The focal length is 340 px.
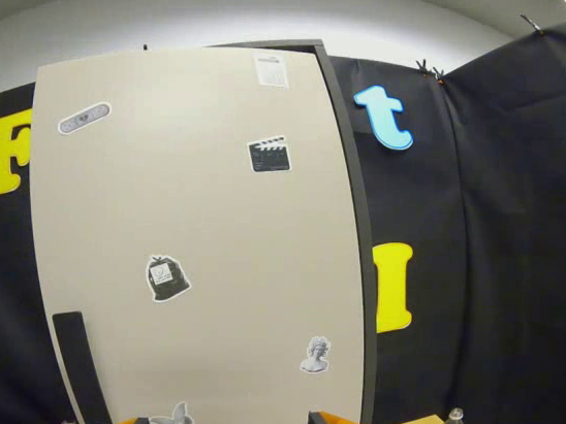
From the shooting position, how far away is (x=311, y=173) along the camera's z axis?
369 mm

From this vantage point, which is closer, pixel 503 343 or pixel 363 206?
pixel 363 206

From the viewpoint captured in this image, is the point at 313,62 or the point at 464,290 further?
the point at 464,290

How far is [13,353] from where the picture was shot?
620mm

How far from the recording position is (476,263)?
828mm

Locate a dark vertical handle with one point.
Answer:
(81, 367)

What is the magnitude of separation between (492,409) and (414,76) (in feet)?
3.740

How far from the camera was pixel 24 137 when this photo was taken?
77.0 cm

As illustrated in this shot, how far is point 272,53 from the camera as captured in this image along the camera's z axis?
385mm

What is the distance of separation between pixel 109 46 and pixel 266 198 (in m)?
0.969

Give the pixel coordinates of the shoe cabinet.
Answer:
(197, 295)

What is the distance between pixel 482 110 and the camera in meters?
0.824

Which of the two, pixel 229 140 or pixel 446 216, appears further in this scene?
pixel 446 216

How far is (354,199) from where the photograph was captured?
1.237ft

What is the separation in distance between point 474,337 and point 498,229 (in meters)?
0.345

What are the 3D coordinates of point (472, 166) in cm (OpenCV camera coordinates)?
(55.1, -17.8, 87.1)

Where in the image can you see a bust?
(316, 355)

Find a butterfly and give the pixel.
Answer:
(175,418)

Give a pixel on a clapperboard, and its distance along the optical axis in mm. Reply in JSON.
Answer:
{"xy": [270, 155], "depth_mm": 360}

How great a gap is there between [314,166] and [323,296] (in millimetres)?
162

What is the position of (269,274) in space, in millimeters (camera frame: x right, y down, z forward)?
(-14, 73, 339)

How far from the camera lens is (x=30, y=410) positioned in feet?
1.923
